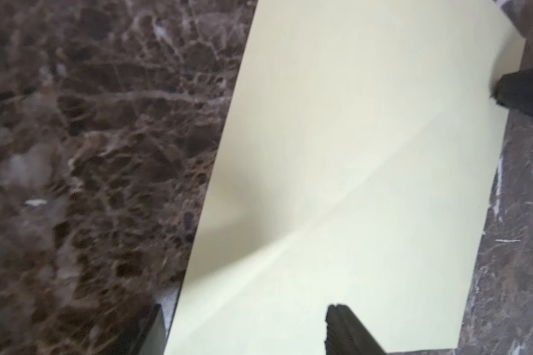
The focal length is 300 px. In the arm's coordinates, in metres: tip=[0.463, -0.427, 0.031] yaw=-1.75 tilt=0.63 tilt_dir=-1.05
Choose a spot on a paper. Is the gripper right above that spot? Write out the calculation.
Paper: pixel (349, 197)
Going straight down, the gripper lands at: (221, 294)
Offset right in the image ≈ 0.064 m
Offset up in the image ≈ 0.027 m
Image right, in the arm's axes = (cos(yaw), sin(yaw)) = (cos(-1.75), sin(-1.75)) = (-0.178, -0.984)
Image up, in the arm's axes = (-sin(yaw), cos(yaw)) = (0.984, -0.178)
Move = offset right × image right + offset up × image up = 0.064 × (-0.178, -0.984) + 0.027 × (0.984, -0.178) = (0.015, -0.068) m
New position = tip + move = (0.463, -0.427) + (0.015, -0.068) = (0.478, -0.495) m
Length of the move = √(0.015² + (-0.068)²) = 0.070 m
Lined up (within 0.02 m)? 0.070 ≥ 0.02, so no
